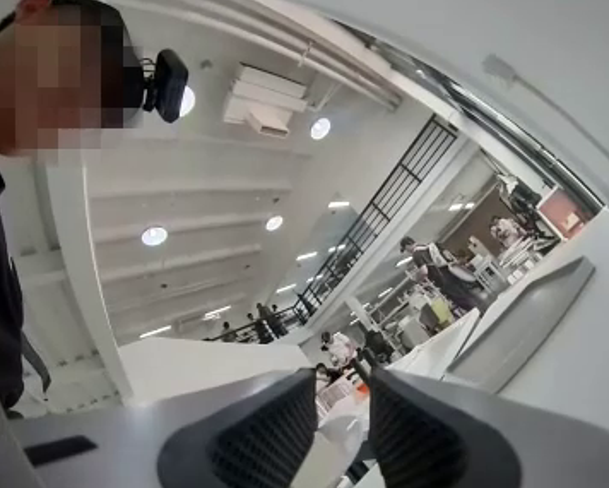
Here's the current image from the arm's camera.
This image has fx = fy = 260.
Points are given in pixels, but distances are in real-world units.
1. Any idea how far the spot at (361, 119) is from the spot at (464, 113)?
Straight line: 2.42 m.
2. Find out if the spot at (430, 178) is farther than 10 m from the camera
No.
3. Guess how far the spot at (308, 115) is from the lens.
The depth is 4.90 m.
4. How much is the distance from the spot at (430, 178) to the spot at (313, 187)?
It's about 2.66 m.
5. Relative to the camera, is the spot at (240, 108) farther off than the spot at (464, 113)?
Yes.
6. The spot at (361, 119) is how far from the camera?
Roughly 5.21 m.
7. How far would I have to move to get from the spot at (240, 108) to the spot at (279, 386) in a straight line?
Roughly 4.58 m in a straight line.
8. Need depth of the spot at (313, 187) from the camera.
6.05 m, roughly.
